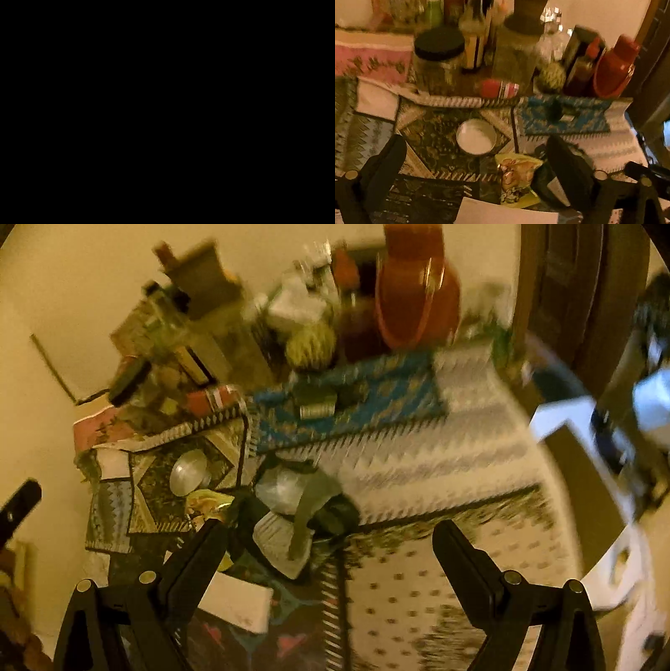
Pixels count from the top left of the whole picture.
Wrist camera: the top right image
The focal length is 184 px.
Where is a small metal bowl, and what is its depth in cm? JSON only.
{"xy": [476, 141], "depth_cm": 31.8}
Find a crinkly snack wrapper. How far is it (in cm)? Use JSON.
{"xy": [517, 177], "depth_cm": 25.6}
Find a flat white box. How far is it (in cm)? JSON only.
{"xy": [505, 220], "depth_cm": 21.7}
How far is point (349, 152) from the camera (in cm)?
26.0
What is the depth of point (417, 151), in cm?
30.8
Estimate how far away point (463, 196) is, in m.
0.258
